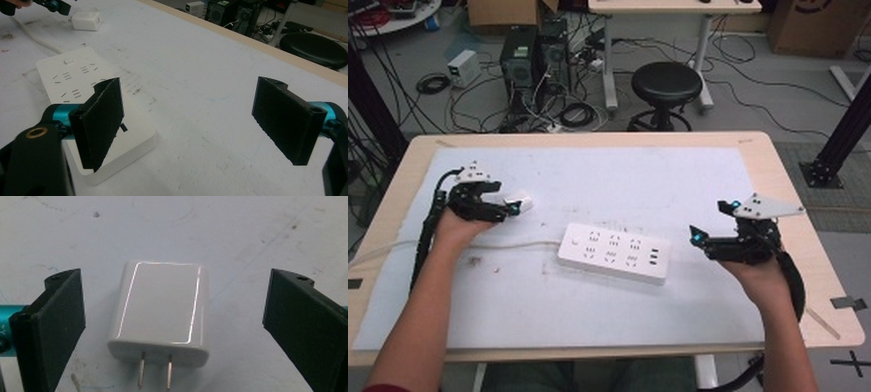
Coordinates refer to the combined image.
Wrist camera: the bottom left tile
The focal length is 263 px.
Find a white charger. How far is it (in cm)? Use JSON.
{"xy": [161, 312], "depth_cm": 12.5}
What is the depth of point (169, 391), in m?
0.130
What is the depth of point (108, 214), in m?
0.208
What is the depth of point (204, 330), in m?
0.121
